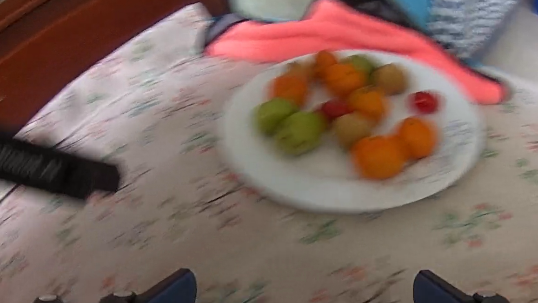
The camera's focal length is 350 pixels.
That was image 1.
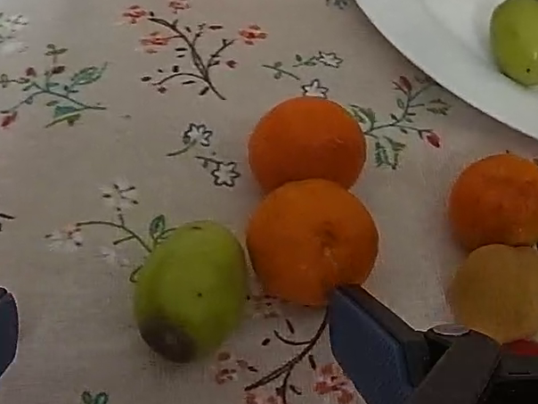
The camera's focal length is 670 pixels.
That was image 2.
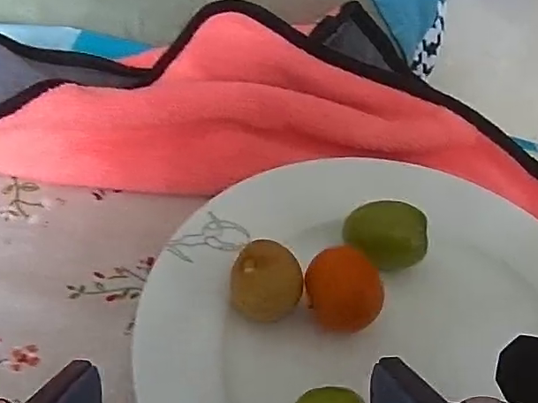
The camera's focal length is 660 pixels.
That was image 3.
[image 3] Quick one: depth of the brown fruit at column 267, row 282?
Roughly 23.1 centimetres.
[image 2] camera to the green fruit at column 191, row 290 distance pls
About 15.3 centimetres from the camera.
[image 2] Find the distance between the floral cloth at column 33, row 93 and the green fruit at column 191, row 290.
Just about 10.5 centimetres.
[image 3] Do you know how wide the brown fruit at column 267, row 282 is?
Just about 2.7 centimetres.
